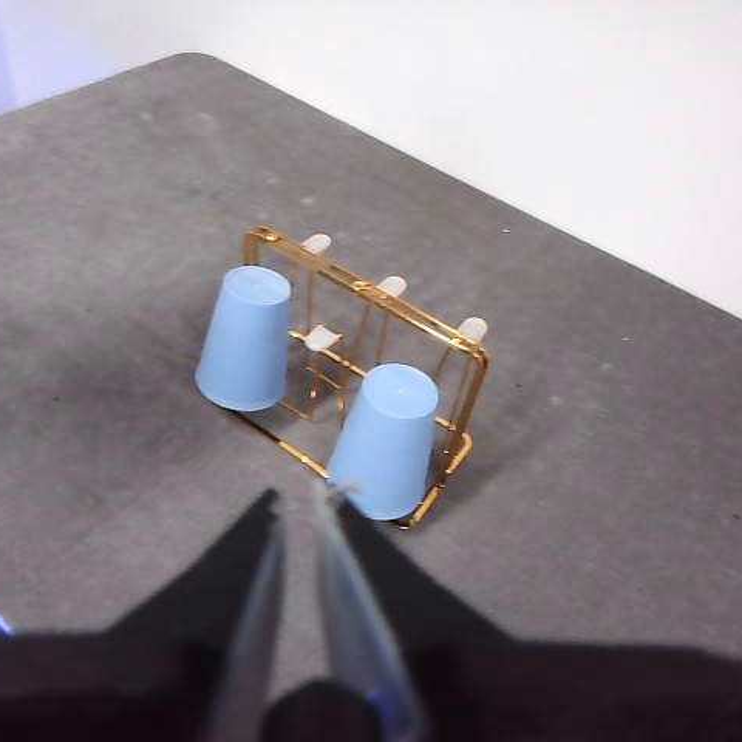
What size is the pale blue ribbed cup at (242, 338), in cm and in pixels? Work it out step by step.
Actual size ≈ 12.1 cm
Edges: (238, 410), (247, 266)
Size in pixels = √((247 - 238)² + (410 - 266)²) = 144 px
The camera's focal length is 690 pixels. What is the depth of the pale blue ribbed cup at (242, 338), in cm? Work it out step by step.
Distance = focal length · actual size / size in pixels = 690 · 12.1 / 144 = 58.0 cm
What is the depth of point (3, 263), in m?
0.760
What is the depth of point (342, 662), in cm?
11.2
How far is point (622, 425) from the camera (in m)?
0.688
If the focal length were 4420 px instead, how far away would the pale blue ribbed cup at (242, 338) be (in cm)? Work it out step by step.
Distance = focal length · actual size / size in pixels = 4420 · 12.1 / 144 = 371.4 cm
